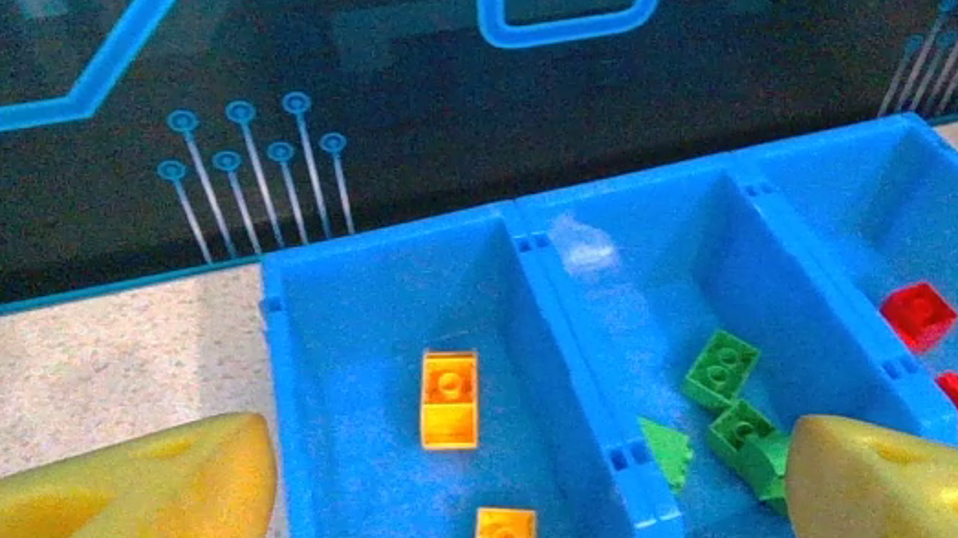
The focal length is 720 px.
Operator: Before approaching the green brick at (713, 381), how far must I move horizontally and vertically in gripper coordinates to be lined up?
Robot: right 4.7 inches, down 9.4 inches
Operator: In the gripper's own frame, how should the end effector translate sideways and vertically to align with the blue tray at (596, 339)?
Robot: right 1.4 inches, down 6.4 inches
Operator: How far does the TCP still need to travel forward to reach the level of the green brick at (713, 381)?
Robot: 11.1 inches
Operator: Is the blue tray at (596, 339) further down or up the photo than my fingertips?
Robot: up
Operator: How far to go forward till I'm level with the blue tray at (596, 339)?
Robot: 9.0 inches
